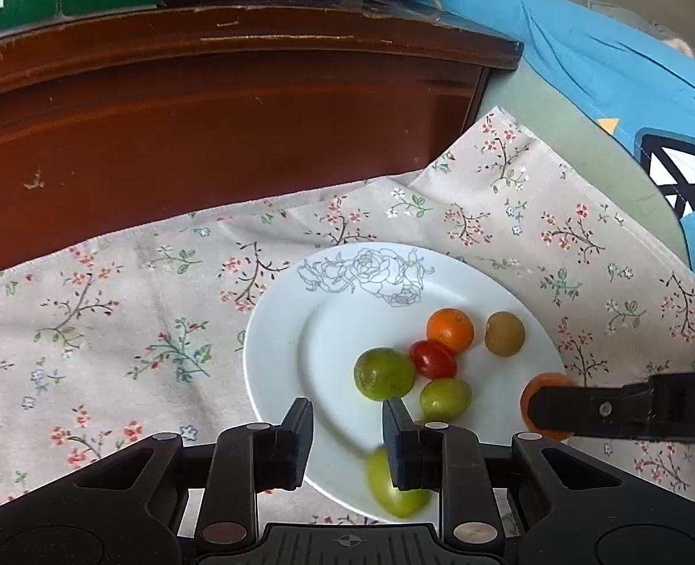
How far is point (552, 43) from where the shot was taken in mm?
298

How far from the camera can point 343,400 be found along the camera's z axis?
225mm

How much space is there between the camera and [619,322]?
0.301 metres

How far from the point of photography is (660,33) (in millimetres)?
813

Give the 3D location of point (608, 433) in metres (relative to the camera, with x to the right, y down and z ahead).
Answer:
(0.095, 0.054, 0.128)

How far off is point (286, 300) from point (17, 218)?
0.632 feet

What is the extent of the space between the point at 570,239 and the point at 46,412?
396mm

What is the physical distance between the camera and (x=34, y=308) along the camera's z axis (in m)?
0.226

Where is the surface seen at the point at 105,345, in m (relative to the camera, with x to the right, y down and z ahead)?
(-0.142, 0.036, 0.222)

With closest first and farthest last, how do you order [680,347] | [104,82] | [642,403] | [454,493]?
[454,493]
[642,403]
[104,82]
[680,347]

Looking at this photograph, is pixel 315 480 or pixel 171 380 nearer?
pixel 315 480

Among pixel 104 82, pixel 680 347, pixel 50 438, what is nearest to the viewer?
pixel 50 438

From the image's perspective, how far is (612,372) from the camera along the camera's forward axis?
28.1 cm

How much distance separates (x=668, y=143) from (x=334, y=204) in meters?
0.278

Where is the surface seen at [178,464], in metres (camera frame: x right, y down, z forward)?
(-0.039, 0.041, 0.087)

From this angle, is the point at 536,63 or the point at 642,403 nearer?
the point at 642,403

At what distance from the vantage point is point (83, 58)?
0.567ft

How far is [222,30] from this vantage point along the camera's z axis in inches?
8.09

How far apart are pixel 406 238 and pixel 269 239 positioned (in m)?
0.111

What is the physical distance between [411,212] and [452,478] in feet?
0.987

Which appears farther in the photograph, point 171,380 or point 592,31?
point 592,31

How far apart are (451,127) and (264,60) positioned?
0.664 feet

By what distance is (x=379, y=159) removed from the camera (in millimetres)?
365
